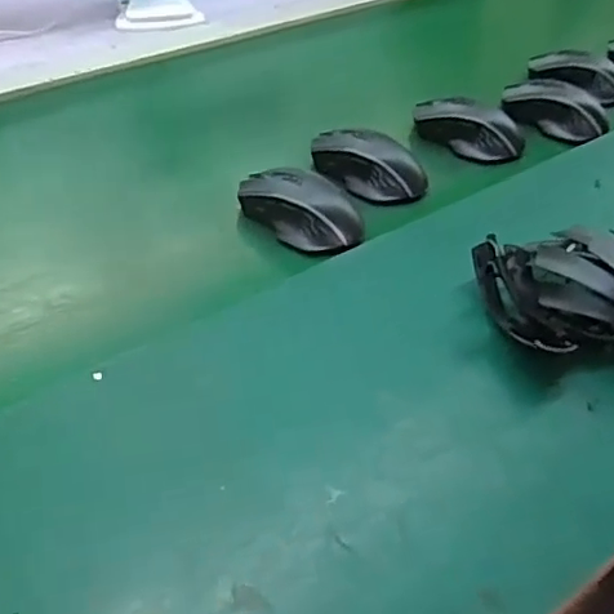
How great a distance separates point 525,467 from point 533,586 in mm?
83

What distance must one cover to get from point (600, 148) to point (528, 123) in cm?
8.6

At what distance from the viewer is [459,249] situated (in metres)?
0.61

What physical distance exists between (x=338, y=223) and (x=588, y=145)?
341 mm

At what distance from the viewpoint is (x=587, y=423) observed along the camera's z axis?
501 millimetres

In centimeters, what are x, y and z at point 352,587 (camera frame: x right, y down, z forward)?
(2.6, 15.8, 40.7)

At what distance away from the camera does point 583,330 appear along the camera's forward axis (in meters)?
0.55

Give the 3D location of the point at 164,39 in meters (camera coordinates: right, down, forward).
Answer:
(-0.175, -0.329, 0.874)

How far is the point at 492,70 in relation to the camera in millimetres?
1437

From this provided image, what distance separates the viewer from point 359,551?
42.3cm

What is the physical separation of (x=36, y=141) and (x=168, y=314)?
468 mm

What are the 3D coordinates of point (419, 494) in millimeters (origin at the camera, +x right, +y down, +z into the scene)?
(70, 117, 452)

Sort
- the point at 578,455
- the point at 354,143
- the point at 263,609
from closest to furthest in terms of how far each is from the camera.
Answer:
the point at 263,609
the point at 578,455
the point at 354,143

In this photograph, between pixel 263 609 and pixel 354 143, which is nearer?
pixel 263 609

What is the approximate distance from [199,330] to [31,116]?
498 millimetres

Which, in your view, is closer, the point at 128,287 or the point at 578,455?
the point at 578,455

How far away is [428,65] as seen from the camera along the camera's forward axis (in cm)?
130.4

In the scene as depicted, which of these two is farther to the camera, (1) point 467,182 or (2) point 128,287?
(1) point 467,182

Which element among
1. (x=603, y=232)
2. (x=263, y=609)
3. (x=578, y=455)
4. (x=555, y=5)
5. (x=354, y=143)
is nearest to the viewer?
(x=263, y=609)

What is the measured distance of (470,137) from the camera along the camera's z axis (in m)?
0.74

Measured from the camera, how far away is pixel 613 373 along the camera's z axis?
530mm

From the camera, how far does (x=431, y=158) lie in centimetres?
75.3

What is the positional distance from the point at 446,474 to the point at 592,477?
99 mm
